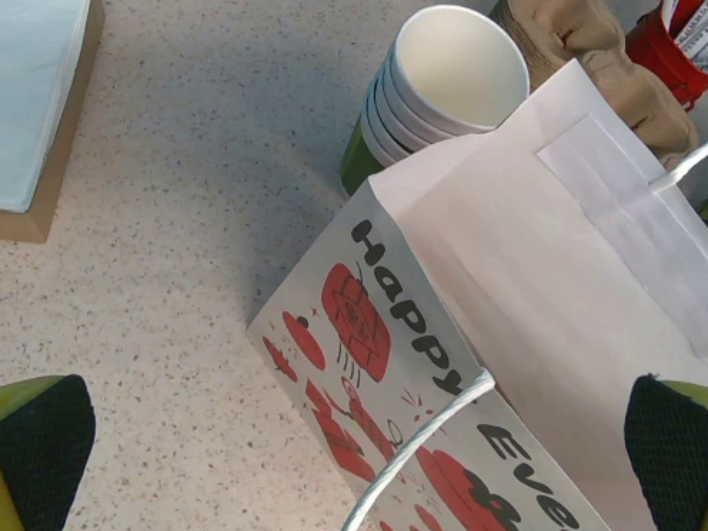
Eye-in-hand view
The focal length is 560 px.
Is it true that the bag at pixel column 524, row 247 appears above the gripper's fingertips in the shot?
Yes.
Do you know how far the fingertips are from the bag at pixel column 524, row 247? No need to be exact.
22 cm.
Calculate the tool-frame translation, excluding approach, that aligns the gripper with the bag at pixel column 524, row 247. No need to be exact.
9 cm right; 8 cm down.
